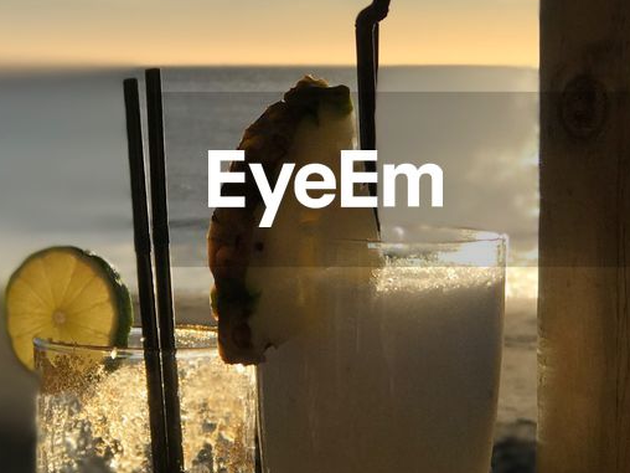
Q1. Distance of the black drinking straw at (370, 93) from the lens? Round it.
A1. 30 inches

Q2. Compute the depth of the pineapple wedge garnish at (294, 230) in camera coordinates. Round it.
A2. 28 inches

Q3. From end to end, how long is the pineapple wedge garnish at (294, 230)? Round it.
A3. 3 inches

